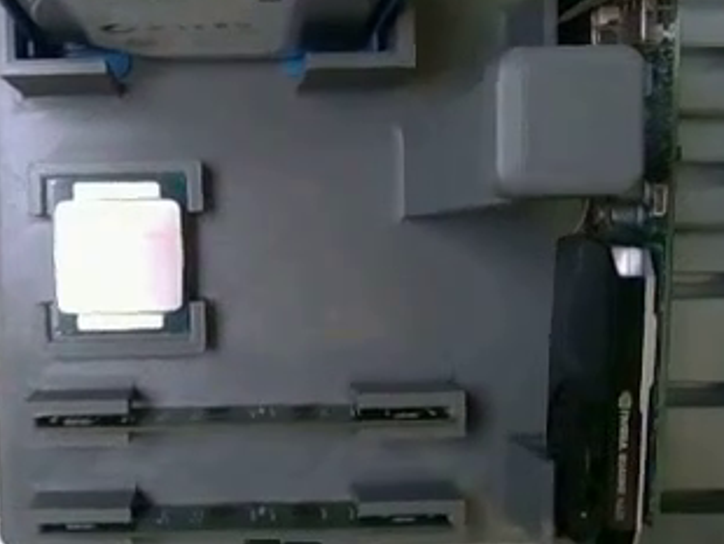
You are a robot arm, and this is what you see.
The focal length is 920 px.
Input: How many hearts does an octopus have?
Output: An octopus has three hearts.
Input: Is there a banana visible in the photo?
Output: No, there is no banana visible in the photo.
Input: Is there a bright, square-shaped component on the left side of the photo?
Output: Yes, a bright, square-shaped component is on the left side.
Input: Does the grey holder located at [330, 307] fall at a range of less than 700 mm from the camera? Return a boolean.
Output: True
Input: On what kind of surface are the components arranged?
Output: The components are arranged on a flat grey surface with raised holders.
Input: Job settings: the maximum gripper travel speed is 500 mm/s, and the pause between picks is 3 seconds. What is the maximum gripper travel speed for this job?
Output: The maximum gripper travel speed for this job is 500 mm/s.
